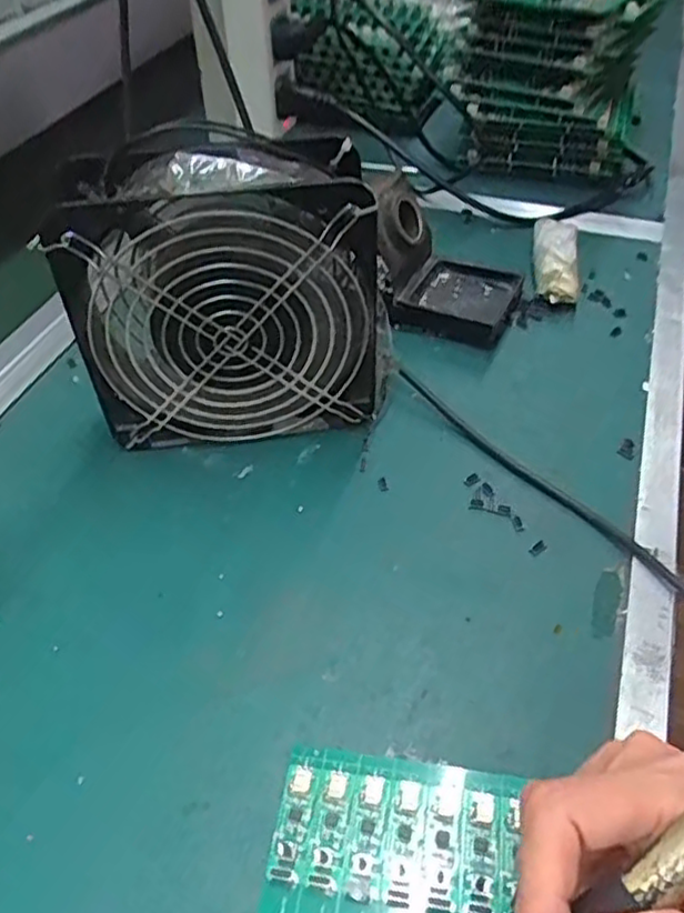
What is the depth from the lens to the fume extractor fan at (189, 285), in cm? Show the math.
Edge pixels: (41, 250), (378, 250)
Real size parallel to the image plane ≈ 17.8 cm
Apparent size = 378 - 41 = 337 px
Focal length ≈ 710 px
Distance = focal length · real size / apparent size = 710 · 17.8 / 337 = 37.5 cm
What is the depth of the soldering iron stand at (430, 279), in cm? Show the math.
Edge pixels: (372, 186), (515, 309)
Real size parallel to the image plane ≈ 12.3 cm
Apparent size = √((515 - 372)² + (309 - 186)²) = 189 px
Distance = focal length · real size / apparent size = 710 · 12.3 / 189 = 46.2 cm
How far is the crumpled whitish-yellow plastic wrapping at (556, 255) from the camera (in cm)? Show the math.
Edge pixels: (551, 218), (555, 304)
Real size parallel to the image plane ≈ 6.1 cm
Apparent size = √((555 - 551)² + (304 - 218)²) = 86 px
Distance = focal length · real size / apparent size = 710 · 6.1 / 86 = 50.4 cm
